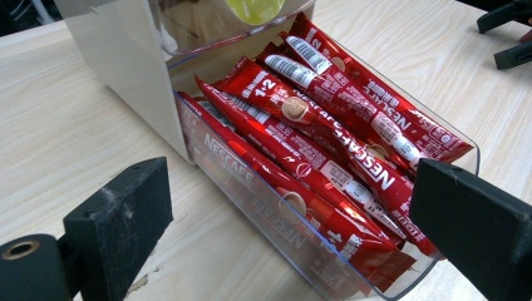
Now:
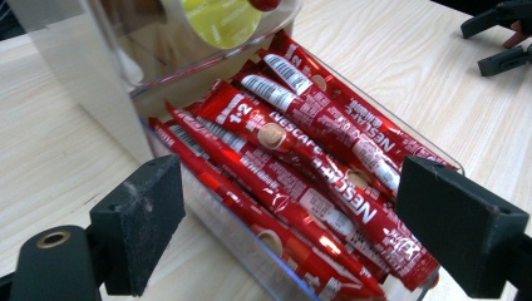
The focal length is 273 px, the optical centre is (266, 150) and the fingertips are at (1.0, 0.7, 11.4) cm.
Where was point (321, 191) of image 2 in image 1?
[340, 163]
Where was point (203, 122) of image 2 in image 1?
[229, 96]
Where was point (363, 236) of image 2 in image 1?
[380, 204]
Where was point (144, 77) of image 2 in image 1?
[178, 47]
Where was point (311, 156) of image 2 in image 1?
[332, 127]
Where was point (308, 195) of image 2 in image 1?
[327, 166]
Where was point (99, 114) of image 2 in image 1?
[127, 95]
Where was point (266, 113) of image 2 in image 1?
[289, 89]
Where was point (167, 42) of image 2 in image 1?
[201, 15]
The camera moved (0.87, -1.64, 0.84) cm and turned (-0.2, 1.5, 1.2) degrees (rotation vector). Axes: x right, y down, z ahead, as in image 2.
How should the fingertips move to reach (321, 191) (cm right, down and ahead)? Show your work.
Same point in image 1: (340, 163)
Lens distortion: small
Corrected for the turn = (340, 163) rotated by (0.2, -1.5, -1.2) degrees = (333, 160)
Disparity in y = 160 - 191 = -31 px
Pixels from centre = 160 - 150 = 10 px
Depth = (focal length × move down - pixels from centre × move ahead) / disparity = (273 × (-1.64) - 10 × 0.84) / (-31) = (-447.72 - 8.4) / (-31) = -456.12 / (-31) = 14.7 cm
Right of the camera = (x - centre x) × depth / focal length = (321 - 266) × 14.7 / 273 = 3.0 cm
Down from the camera = (y - centre y) × depth / focal length = (191 - 150) × 14.7 / 273 = 2.2 cm
From the fingertips = (right, down, depth) - fingertips = (3.0, 2.2, 14.7) - (1.0, 0.7, 11.4) = (2.0, 1.5, 3.3) cm
Between the fingers? no
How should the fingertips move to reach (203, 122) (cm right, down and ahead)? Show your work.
Same point in image 1: (229, 96)
Lens distortion: small
Corrected for the turn = (229, 96) rotated by (0.2, -1.5, -1.2) degrees = (221, 96)
Disparity in y = 96 - 122 = -26 px
Pixels from centre = 96 - 150 = -54 px
Depth = (focal length × move down - pixels from centre × move ahead) / disparity = (273 × (-1.64) - (-54) × 0.84) / (-26) = (-447.72 - (-45.36)) / (-26) = -402.36 / (-26) = 15.5 cm
Right of the camera = (x - centre x) × depth / focal length = (203 - 266) × 15.5 / 273 = -3.6 cm
Down from the camera = (y - centre y) × depth / focal length = (122 - 150) × 15.5 / 273 = -1.6 cm
From the fingertips = (right, down, depth) - fingertips = (-3.6, -1.6, 15.5) - (1.0, 0.7, 11.4) = (-4.6, -2.3, 4.1) cm
Between the fingers? no
